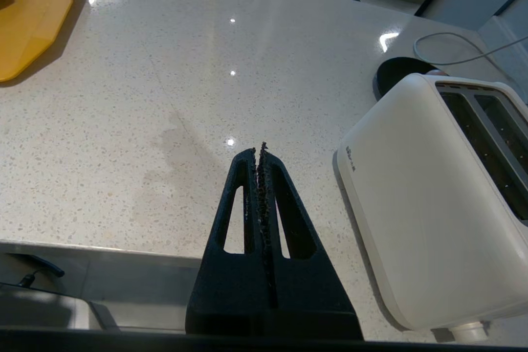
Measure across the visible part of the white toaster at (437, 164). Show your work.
Physical size ~ 24.1 cm
Opposite edges: (437, 76), (437, 327)
Apparent size = 327 - 76 = 251 px
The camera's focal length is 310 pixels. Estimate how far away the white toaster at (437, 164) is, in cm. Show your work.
Distance = focal length * physical size / apparent size = 310 * 24.1 / 251 = 29.8 cm
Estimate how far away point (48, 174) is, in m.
0.338
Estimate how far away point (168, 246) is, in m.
0.330
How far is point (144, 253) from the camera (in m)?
0.320
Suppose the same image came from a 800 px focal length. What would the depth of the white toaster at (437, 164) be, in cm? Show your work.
Distance = focal length * physical size / apparent size = 800 * 24.1 / 251 = 76.8 cm
